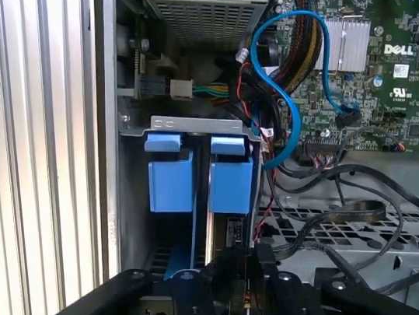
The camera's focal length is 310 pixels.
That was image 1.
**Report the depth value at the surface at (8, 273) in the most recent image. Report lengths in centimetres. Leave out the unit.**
34.2

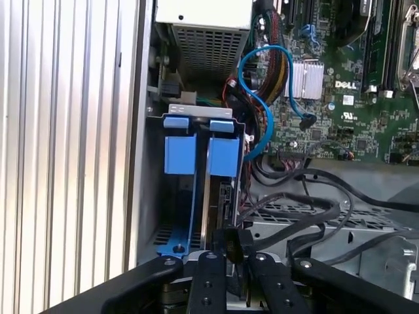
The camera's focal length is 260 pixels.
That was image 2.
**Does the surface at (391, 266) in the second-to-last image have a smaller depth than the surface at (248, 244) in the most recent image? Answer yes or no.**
no

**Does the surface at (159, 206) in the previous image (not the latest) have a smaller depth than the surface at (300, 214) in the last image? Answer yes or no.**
yes

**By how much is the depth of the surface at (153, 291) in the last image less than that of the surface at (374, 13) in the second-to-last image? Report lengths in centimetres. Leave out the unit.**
16.1

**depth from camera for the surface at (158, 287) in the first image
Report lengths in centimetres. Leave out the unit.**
10.5

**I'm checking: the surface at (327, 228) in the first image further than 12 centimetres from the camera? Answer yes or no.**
yes

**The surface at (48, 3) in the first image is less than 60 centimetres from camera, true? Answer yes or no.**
yes

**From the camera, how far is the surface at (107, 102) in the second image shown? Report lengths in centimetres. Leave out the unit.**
33.3

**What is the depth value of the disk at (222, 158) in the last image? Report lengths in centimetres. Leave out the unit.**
18.1

